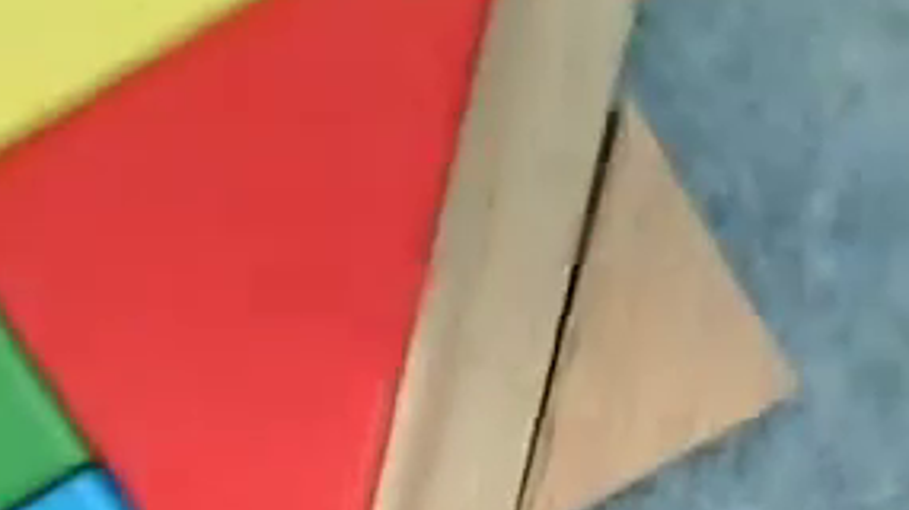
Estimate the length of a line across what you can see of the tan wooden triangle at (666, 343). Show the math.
True size: about 2.3 cm
Opposite edges: (569, 319), (792, 375)
Apparent size = sqrt((792 - 569)^2 + (375 - 319)^2) = 230 px
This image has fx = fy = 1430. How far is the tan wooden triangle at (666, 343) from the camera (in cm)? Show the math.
Depth = focal length * true size / apparent size = 1430 * 2.3 / 230 = 14.3 cm
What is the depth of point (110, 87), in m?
0.14
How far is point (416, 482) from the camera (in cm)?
14.8
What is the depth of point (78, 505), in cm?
14.8
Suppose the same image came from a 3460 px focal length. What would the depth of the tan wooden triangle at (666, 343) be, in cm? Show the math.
Depth = focal length * true size / apparent size = 3460 * 2.3 / 230 = 34.6 cm
